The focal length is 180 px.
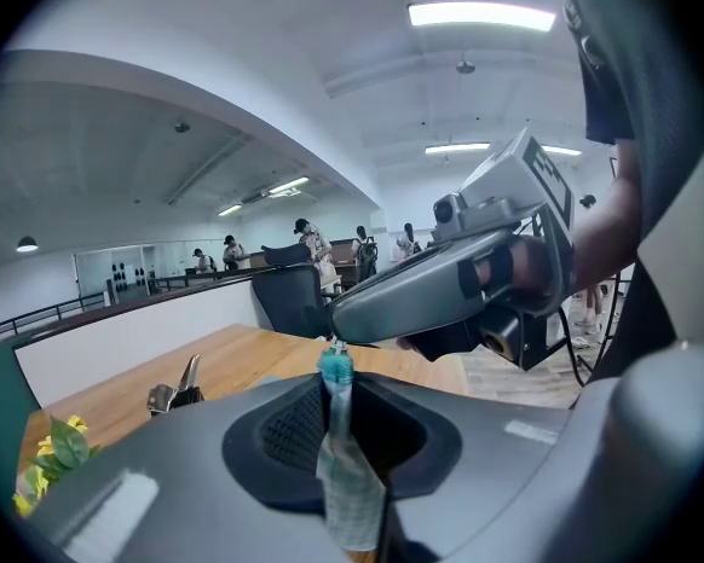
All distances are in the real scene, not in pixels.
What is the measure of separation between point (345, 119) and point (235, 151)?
219.0 centimetres

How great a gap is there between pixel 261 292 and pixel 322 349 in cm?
56.7

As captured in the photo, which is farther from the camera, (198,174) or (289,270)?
(198,174)

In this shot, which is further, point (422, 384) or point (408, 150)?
point (408, 150)

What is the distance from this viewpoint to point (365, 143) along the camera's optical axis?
10.288ft

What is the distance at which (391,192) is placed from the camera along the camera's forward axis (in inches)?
168.29

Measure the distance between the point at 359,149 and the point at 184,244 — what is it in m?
5.27

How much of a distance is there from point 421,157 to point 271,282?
4483 millimetres

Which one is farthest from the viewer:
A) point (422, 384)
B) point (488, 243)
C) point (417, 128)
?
point (417, 128)

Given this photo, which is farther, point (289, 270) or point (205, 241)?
point (205, 241)

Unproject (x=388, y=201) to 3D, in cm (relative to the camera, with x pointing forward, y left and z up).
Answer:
(434.7, -94.6, 203.0)

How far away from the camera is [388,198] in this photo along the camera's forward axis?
433.2cm

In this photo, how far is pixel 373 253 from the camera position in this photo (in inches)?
72.60

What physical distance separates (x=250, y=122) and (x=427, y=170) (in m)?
4.15

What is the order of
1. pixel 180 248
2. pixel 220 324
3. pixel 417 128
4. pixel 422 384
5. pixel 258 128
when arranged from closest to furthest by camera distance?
pixel 422 384, pixel 220 324, pixel 258 128, pixel 417 128, pixel 180 248

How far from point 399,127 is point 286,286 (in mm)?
3437

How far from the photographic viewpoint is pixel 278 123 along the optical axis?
1139 mm

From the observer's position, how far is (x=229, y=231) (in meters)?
5.03

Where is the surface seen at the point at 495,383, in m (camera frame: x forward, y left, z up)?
(1.201, -1.220, -0.852)

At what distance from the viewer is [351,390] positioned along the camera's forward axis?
9.8 centimetres

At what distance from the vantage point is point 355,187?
2813 millimetres

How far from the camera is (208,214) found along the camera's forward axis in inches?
181.28

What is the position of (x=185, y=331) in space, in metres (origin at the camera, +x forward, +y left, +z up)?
(0.591, 0.715, -0.219)
